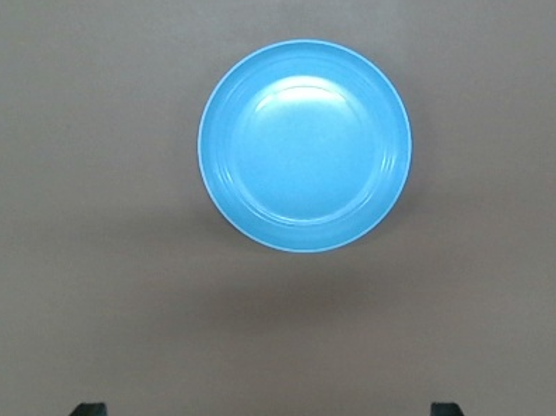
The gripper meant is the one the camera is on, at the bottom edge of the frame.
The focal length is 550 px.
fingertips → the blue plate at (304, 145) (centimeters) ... 37.8
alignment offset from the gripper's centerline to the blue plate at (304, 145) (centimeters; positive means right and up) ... 0.9, 8.9
